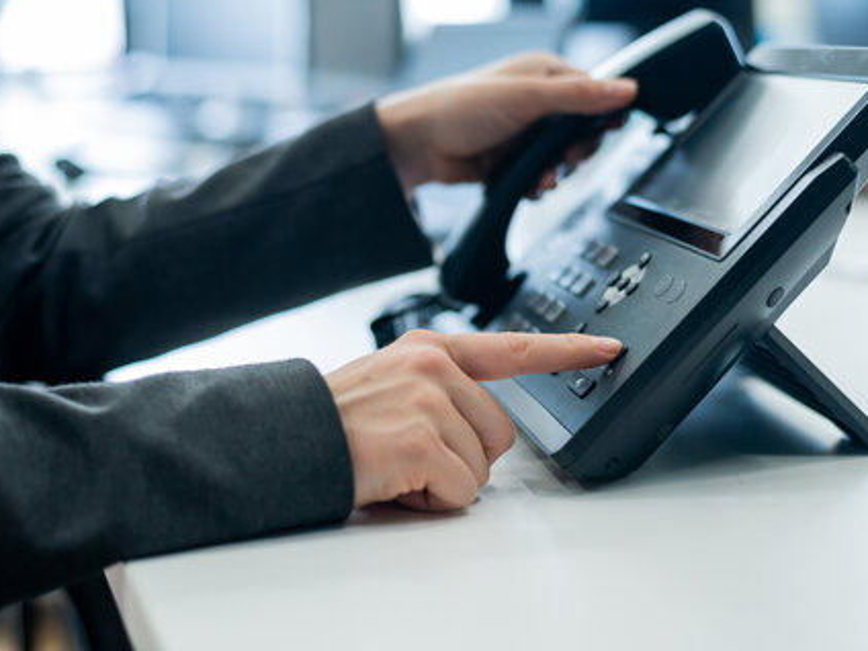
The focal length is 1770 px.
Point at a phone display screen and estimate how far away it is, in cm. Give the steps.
Location: (740, 156)
Edge pixels: (645, 224), (858, 80)
Apparent span = sqrt((858 - 645)^2 + (224 - 80)^2) = 257 px
True span ≈ 10.9 cm
Distance = focal length * true span / apparent span = 1770 * 10.9 / 257 = 75.1 cm
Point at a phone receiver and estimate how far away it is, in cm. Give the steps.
Location: (662, 93)
Edge pixels: (441, 285), (719, 19)
Apparent span = sqrt((719 - 441)^2 + (285 - 19)^2) = 385 px
True span ≈ 19.0 cm
Distance = focal length * true span / apparent span = 1770 * 19.0 / 385 = 87.4 cm
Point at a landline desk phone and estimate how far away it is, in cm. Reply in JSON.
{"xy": [684, 240], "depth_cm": 71.9}
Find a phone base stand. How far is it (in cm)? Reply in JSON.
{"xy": [811, 389], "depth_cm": 70.8}
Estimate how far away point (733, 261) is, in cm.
67.2
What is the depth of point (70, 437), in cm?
64.5
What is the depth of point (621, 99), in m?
0.879
